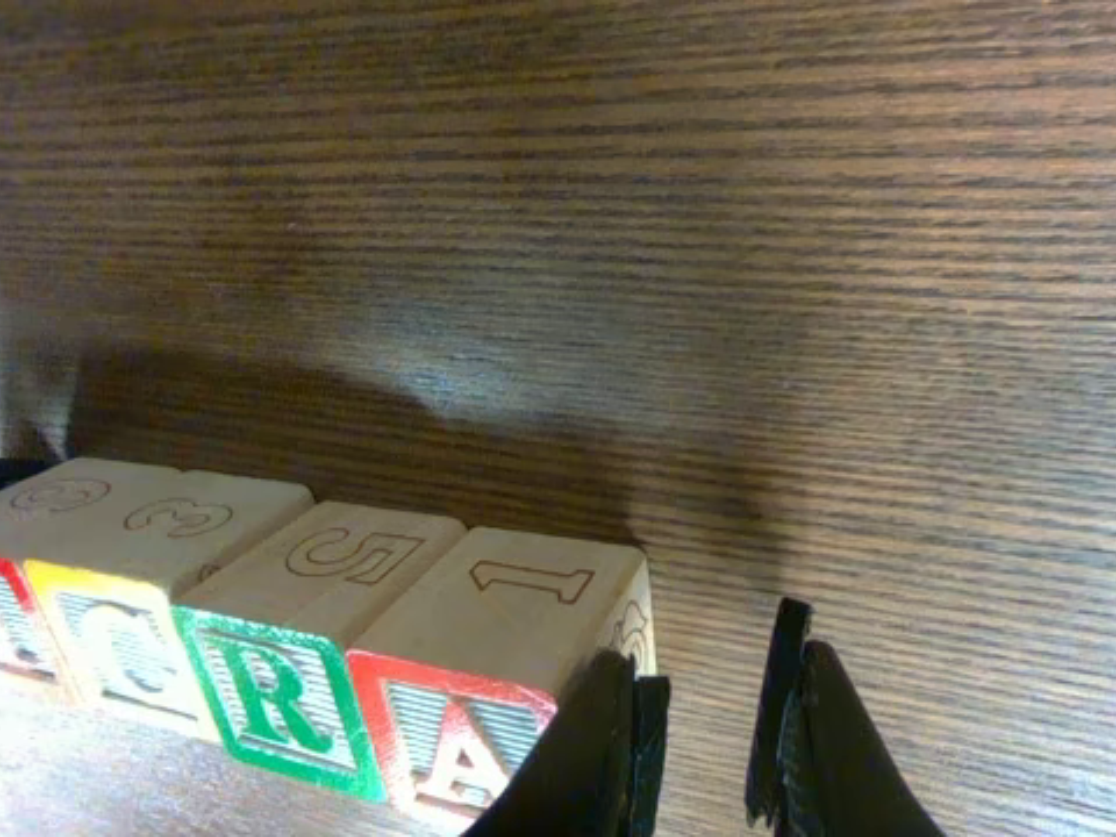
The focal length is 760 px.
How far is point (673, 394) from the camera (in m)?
0.100
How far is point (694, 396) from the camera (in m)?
0.099
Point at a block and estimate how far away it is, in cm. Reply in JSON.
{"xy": [275, 617], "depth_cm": 10.0}
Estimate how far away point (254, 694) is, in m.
0.105
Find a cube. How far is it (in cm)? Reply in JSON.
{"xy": [108, 577], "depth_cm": 10.7}
